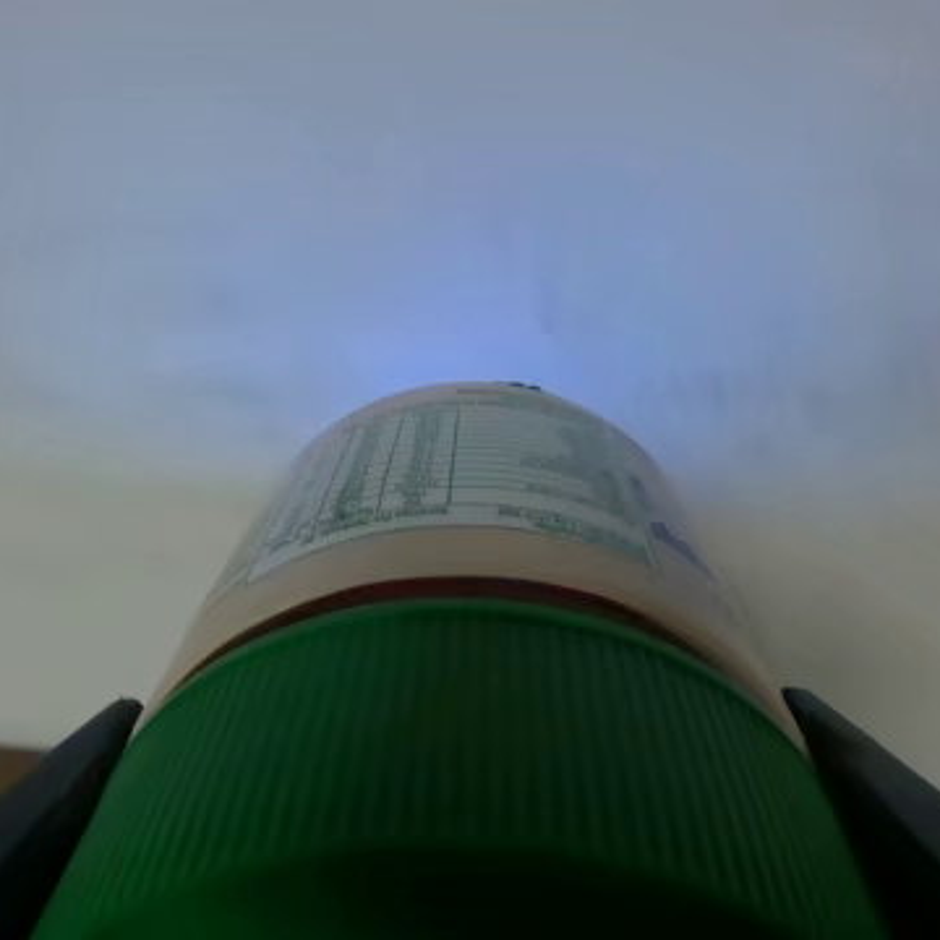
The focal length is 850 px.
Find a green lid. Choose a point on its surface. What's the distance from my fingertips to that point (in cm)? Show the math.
Where the fingertips would meet: pixel (447, 777), depth ~ 9.5 cm
Green lid: pixel (447, 768), depth ~ 5.5 cm
Forward = object depth - fingertip depth = 5.5 - 9.5 = -4.0 cm
Right of the fingertips ~ 0.0 cm
Down from the fingertips ~ -1.5 cm
Total distance = sqrt(forward**2 + right**2 + down**2) = sqrt((-4.0)**2 + 0.0**2 + (-1.5)**2) = 4.3 cm
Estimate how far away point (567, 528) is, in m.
0.081
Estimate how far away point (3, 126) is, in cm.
16.0
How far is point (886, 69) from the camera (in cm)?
13.4
